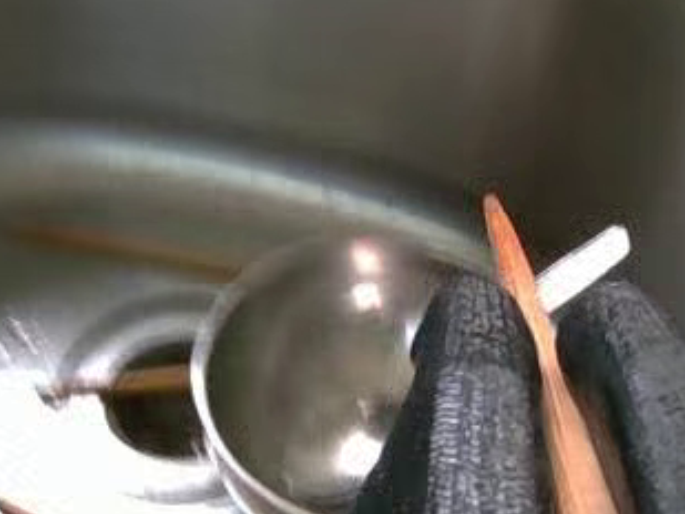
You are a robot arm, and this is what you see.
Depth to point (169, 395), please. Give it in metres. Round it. around 0.41 metres
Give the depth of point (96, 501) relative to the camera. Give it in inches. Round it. around 15 inches
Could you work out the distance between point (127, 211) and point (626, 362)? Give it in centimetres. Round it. around 43 centimetres
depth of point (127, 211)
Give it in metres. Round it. around 0.48 metres
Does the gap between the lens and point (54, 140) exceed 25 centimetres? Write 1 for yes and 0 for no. 1
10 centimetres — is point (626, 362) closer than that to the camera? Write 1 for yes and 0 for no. 1
